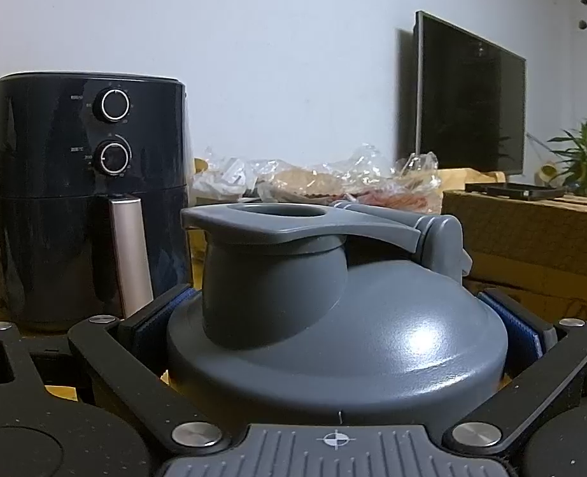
Q: From where the camera stands, is point (484, 423) or point (585, 252) closer?
A: point (484, 423)
Q: Find the distance between point (41, 269) and the camera. (in cm) Just the number.
A: 47.2
Q: Find the distance between point (240, 102) and the camera. (in cm) Just the number.
A: 112.7
Q: Point (240, 102) to point (100, 98), how far (cm)? Just the number.
A: 69.8
